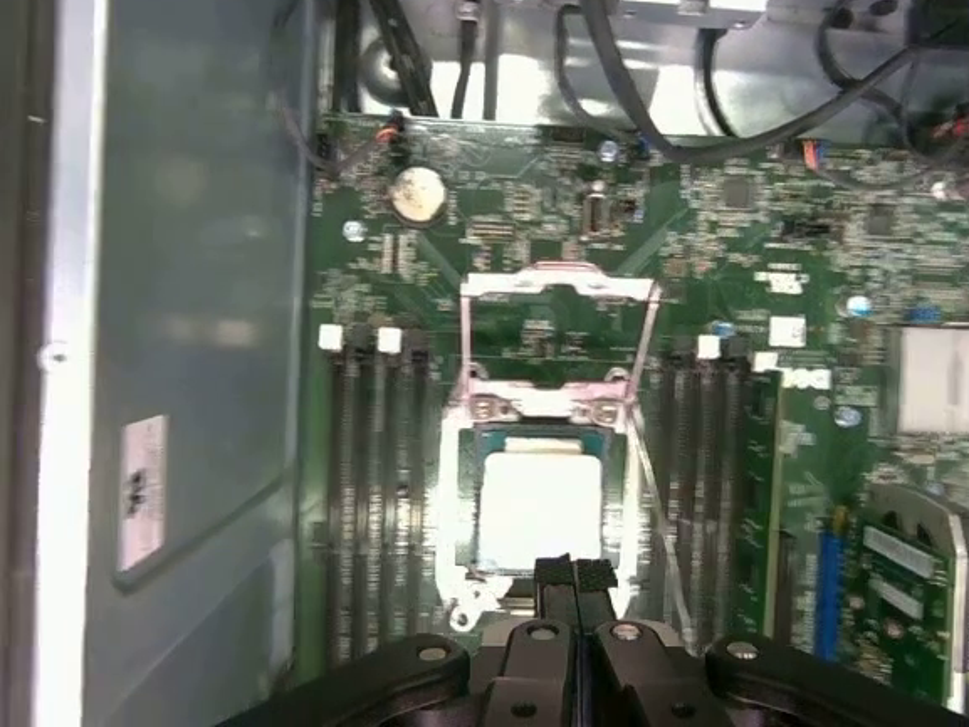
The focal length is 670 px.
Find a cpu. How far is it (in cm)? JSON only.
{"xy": [538, 509], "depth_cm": 25.0}
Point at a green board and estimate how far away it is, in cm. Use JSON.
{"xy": [739, 242], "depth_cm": 26.2}
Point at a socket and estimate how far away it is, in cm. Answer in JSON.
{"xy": [455, 501], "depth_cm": 25.4}
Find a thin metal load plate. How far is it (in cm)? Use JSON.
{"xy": [555, 284], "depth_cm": 25.7}
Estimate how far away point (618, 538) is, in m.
0.259
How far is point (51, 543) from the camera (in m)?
0.102
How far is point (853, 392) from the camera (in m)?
0.266
